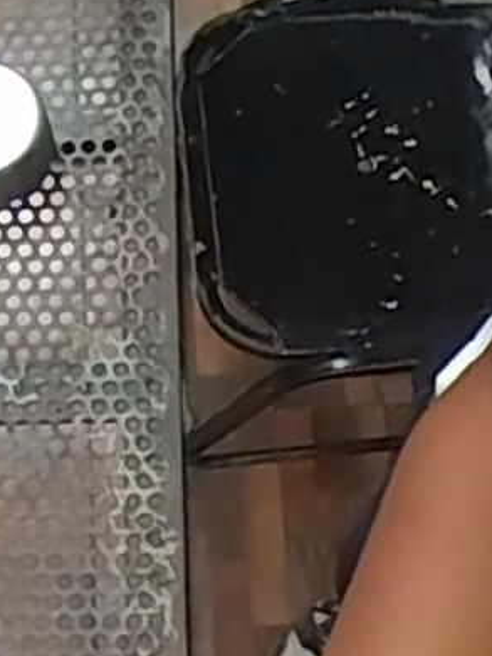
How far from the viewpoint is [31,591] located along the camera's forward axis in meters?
0.625

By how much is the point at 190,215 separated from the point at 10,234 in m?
0.314

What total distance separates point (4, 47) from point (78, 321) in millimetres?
216

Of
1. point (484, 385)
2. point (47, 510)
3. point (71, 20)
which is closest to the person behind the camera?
point (484, 385)

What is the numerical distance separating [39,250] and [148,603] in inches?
9.36

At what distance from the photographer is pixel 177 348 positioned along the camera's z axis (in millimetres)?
675

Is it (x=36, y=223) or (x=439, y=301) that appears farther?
(x=439, y=301)

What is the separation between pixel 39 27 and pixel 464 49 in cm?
50.7

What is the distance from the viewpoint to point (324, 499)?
4.488ft

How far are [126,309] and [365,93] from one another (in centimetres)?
48.4

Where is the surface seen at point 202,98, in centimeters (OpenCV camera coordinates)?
(-4.2, -21.8, 103.3)

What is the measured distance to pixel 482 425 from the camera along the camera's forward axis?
0.350 m

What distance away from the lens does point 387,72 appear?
1.082m

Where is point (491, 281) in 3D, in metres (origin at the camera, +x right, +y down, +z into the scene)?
(0.225, -0.042, 1.010)

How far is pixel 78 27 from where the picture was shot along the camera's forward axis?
748 mm

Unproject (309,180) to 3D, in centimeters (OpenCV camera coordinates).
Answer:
(5.9, -13.8, 102.7)

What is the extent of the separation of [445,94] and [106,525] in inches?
24.71

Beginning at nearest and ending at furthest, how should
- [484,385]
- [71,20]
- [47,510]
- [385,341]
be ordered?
[484,385], [47,510], [71,20], [385,341]

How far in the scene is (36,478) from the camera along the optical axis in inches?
25.27

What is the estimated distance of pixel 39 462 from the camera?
64.3 centimetres

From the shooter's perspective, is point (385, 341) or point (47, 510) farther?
point (385, 341)

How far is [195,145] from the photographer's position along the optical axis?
1.014 m

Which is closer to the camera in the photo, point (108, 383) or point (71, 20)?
point (108, 383)
